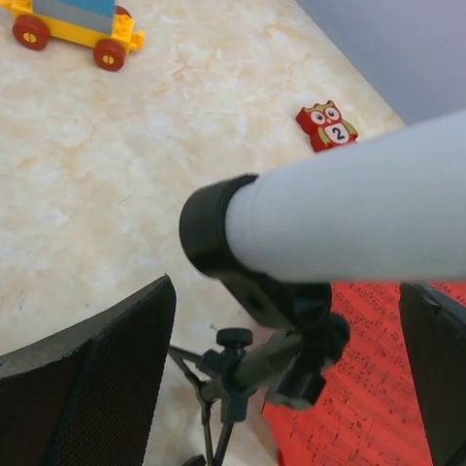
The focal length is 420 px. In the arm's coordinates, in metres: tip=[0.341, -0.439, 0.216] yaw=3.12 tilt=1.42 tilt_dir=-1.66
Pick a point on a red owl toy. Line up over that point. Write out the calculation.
Red owl toy: pixel (330, 131)
Where the gripper would land: (179, 387)
Gap right in the image ≈ 0.122 m
Gap up in the image ≈ 0.272 m
Image right, in the arm's axes = (cos(yaw), sin(yaw)) = (cos(3.12), sin(3.12)) = (-1.000, 0.022)
Image up, in the arm's axes = (-sin(yaw), cos(yaw)) = (-0.022, -1.000)
Move = gap right * image right + gap up * image up = 0.122 * (-1.000, 0.022) + 0.272 * (-0.022, -1.000) = (-0.128, -0.269) m
Goal = tip + move = (0.341, -0.439) + (-0.128, -0.269) = (0.213, -0.708) m
Length of the move = sqrt((-0.128)^2 + (-0.269)^2) = 0.298 m
Lined up to begin with (within 0.02 m)? 0.298 >= 0.02, so no
